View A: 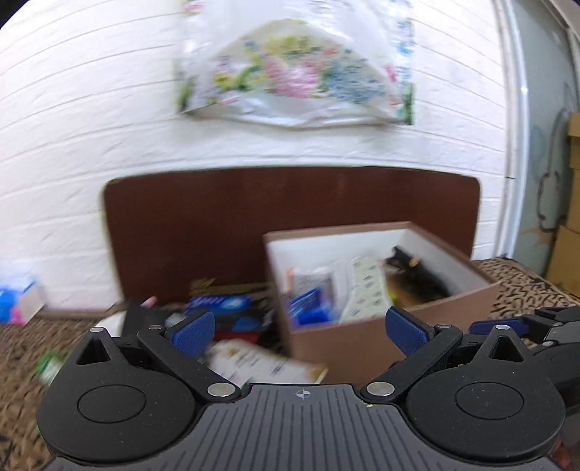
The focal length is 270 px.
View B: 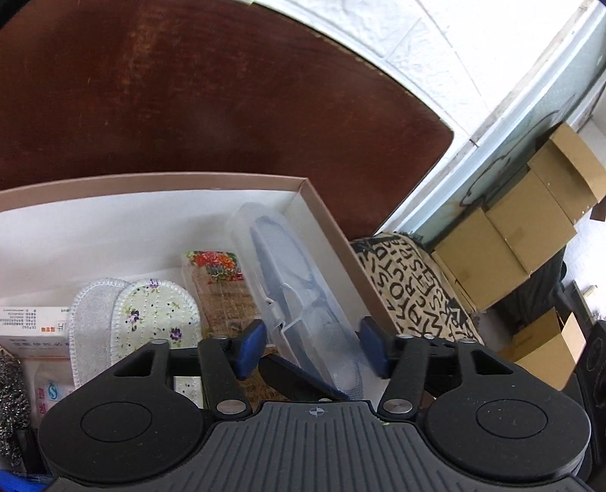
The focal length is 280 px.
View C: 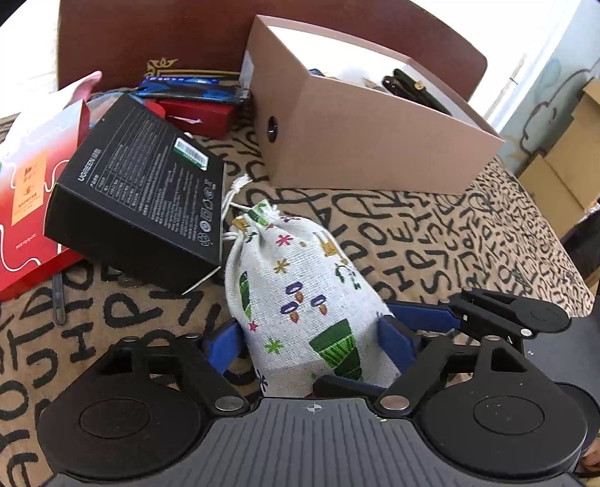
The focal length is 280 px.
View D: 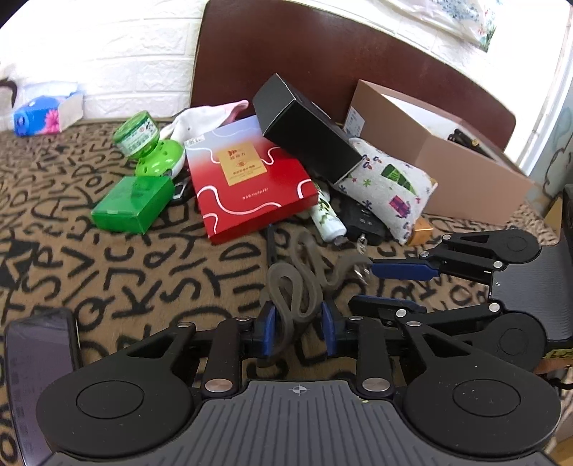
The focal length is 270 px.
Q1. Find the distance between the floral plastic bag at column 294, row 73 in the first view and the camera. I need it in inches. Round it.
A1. 15 inches

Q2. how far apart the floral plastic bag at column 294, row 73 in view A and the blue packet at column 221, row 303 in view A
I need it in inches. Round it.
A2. 16 inches

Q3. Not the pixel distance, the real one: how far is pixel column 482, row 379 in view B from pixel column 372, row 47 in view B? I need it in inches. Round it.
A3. 11 inches

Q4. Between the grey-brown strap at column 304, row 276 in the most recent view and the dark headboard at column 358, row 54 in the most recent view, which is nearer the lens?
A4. the grey-brown strap

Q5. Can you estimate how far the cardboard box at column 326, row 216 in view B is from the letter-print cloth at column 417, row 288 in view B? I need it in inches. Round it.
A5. 12 inches

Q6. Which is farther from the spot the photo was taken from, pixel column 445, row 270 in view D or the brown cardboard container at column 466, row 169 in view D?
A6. the brown cardboard container at column 466, row 169 in view D

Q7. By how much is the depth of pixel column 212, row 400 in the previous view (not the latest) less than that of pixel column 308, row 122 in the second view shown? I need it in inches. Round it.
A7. 6 inches

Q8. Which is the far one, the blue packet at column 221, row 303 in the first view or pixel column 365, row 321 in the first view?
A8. the blue packet at column 221, row 303 in the first view

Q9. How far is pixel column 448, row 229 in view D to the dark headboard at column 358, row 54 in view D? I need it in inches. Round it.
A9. 15 inches

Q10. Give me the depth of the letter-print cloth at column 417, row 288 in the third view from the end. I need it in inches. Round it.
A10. 18 inches

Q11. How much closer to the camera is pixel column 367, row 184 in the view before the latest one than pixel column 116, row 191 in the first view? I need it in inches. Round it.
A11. 4 inches

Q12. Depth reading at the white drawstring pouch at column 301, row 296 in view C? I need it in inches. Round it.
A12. 5 inches

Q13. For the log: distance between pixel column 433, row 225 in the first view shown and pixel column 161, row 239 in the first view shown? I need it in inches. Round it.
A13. 23 inches

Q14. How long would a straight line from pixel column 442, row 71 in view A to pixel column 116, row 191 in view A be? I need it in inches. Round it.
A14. 31 inches

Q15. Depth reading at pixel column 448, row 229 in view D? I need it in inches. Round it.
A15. 14 inches

